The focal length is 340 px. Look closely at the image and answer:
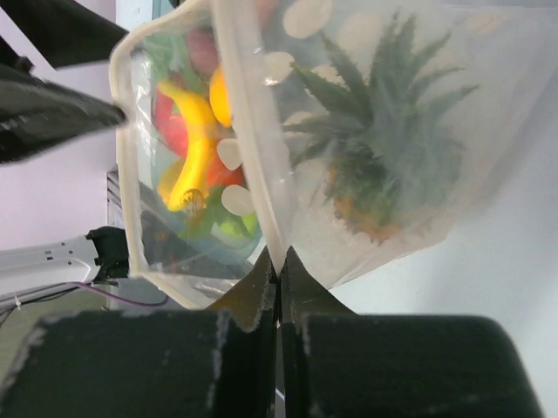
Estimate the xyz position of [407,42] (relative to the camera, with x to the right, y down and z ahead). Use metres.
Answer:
(0.072, -0.095, 0.193)

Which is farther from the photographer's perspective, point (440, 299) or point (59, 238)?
point (59, 238)

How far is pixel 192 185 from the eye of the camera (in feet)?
0.462

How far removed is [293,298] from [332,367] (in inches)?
2.23

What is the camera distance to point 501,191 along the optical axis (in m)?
0.277

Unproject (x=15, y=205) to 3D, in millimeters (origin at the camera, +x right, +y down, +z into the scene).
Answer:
(-578, -6, 734)

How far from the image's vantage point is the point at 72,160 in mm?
780

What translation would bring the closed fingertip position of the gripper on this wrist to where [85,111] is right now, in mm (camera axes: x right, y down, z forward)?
(-117, -75, 55)

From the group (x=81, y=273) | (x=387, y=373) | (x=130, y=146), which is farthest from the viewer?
(x=81, y=273)

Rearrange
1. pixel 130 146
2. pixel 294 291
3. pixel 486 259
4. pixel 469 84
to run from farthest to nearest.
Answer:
pixel 486 259
pixel 469 84
pixel 130 146
pixel 294 291

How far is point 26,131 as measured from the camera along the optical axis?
0.664ft

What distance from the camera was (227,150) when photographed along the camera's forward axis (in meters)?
0.136

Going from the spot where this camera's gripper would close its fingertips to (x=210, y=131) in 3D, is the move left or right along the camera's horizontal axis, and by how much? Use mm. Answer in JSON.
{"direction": "left", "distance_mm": 27}

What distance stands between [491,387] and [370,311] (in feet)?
1.223

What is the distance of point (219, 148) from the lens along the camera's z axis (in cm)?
13.7

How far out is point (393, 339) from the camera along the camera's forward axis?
3.3 cm

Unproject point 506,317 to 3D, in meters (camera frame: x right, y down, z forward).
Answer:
(0.193, 0.093, 0.288)

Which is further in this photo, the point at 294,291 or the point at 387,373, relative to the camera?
the point at 294,291

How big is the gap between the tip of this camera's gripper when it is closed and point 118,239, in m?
0.536

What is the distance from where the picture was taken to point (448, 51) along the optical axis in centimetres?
19.4

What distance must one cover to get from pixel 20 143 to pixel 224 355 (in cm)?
23.3

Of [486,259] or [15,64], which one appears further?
[486,259]

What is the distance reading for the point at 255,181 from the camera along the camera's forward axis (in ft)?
0.306

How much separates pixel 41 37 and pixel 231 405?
293mm

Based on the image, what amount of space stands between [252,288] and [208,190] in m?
0.059

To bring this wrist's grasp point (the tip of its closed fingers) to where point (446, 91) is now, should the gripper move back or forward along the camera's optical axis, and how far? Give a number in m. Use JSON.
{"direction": "forward", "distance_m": 0.050}

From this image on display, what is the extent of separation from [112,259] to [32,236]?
1.170 ft
